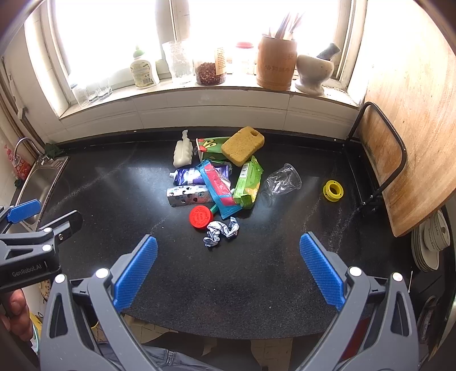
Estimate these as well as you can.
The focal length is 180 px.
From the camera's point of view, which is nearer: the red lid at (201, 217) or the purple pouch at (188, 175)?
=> red lid
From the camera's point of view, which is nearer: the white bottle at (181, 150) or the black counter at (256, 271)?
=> black counter
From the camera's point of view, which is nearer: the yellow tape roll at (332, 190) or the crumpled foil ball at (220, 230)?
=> crumpled foil ball
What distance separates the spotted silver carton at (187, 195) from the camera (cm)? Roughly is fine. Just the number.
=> 39
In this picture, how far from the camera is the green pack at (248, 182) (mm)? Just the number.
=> 377
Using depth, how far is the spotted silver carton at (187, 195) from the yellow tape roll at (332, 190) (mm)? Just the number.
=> 373
